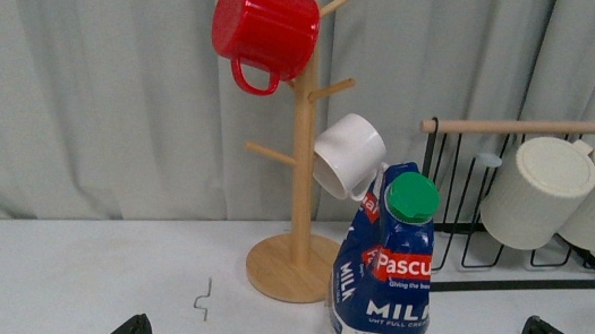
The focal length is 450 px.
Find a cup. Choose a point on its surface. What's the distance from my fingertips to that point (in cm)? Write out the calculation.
Where the fingertips would meet: at (326, 319), depth ≈ 10.2 cm
Cup: at (265, 25), depth ≈ 35.8 cm
Forward = object depth − fingertip depth = 35.8 − 10.2 = 25.6 cm
Right of the fingertips ≈ -2.5 cm
Down from the fingertips ≈ -17.9 cm
Distance = √(forward² + right² + down²) = √(25.6² + (-2.5)² + (-17.9)²) = 31.3 cm
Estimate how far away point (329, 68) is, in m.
0.493
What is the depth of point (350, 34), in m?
0.469
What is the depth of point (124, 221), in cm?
63.5
